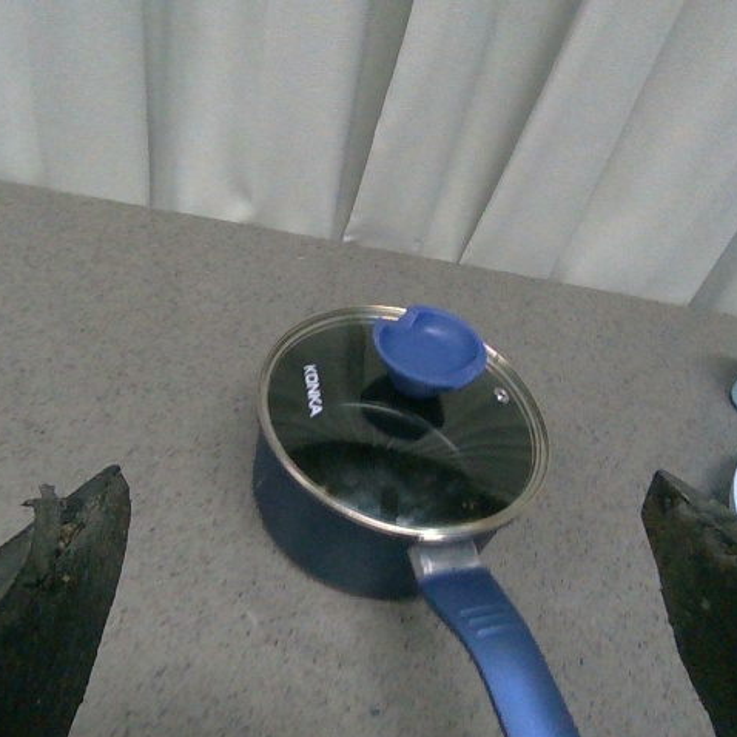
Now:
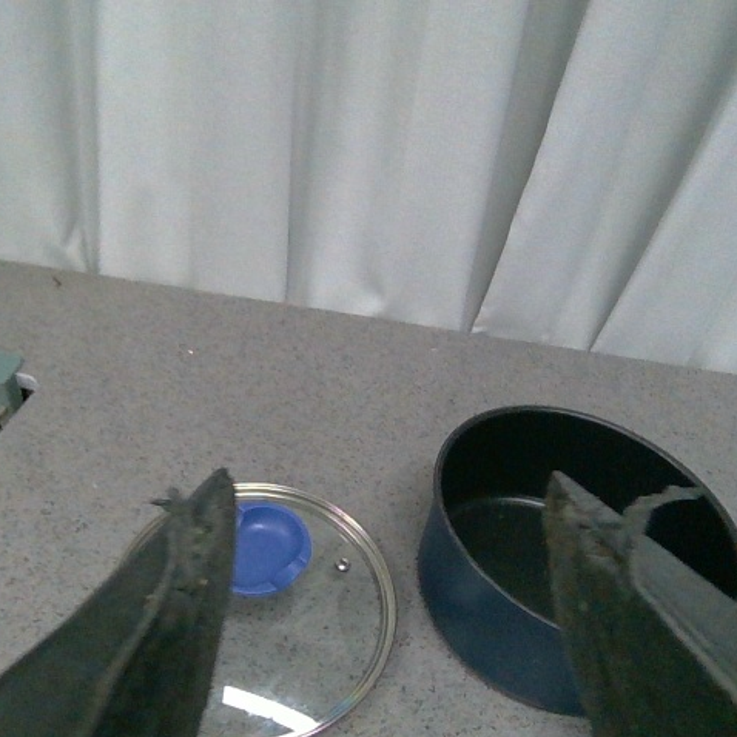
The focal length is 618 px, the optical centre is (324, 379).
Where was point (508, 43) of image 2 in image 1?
out of view
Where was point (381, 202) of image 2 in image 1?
[243, 98]
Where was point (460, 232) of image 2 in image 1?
[325, 134]
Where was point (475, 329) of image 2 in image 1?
[346, 237]
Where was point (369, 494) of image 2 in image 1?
[213, 400]
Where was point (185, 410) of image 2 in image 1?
[27, 316]
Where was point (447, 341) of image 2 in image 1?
[316, 249]
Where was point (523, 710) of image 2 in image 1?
[338, 598]
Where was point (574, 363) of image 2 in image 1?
[440, 274]
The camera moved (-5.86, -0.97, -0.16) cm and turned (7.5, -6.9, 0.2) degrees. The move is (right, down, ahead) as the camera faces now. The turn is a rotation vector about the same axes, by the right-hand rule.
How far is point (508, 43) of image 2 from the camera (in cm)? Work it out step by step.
Same point in image 1: out of view, so can't triangulate
Depth by eye ≈ 47.0 cm
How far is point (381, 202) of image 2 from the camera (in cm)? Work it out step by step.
Same point in image 1: (243, 98)
Lens distortion: small
Corrected for the turn = (243, 98) rotated by (-7.5, 6.9, -0.2) degrees = (319, 193)
Disparity in x = 319 − 381 = -62 px
Pixels from centre = 319 − 324 = -5 px
Depth = (focal length × move right − pixels from centre × move ahead) ÷ disparity = (618 × (-5.86) − (-5) × (-0.16)) ÷ (-62) = (-3621.48 − 0.8) ÷ (-62) = -3622.28 ÷ (-62) = 58.4 cm
